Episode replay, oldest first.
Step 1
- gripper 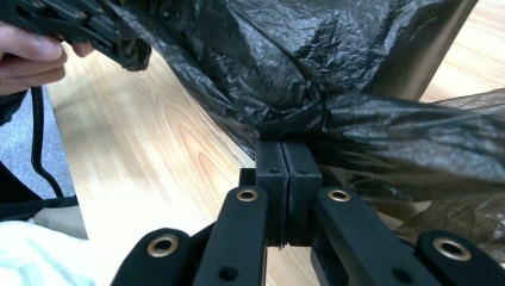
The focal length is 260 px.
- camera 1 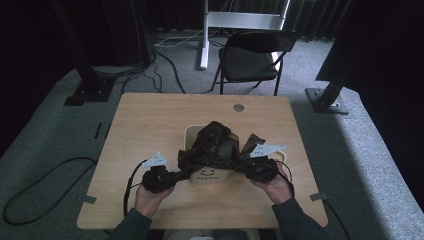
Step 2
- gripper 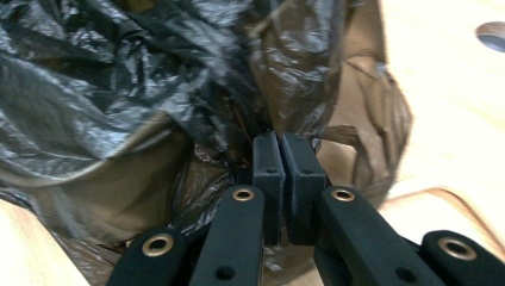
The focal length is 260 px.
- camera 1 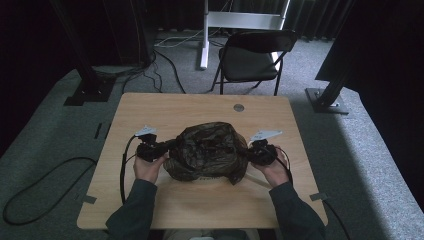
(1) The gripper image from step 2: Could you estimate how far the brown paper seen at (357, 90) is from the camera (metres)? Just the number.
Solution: 0.154
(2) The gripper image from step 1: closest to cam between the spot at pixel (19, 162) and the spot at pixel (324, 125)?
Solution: spot at pixel (324, 125)
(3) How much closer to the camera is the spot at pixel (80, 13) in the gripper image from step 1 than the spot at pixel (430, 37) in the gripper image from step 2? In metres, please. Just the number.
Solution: 0.102
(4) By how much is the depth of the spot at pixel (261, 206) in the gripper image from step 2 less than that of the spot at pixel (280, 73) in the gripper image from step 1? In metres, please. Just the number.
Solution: 0.034
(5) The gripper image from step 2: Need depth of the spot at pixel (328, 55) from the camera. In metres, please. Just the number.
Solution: 0.109
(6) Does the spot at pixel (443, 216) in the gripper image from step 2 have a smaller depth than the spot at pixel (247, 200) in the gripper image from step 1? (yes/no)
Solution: No
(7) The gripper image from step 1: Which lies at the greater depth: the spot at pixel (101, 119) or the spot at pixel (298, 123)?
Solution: spot at pixel (101, 119)
